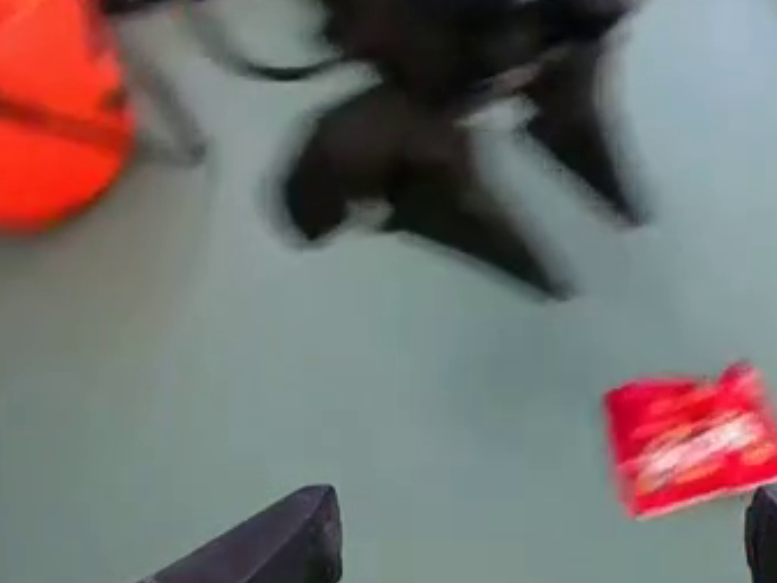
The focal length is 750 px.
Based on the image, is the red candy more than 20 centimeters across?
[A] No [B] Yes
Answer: A
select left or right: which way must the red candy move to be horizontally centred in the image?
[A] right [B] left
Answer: B
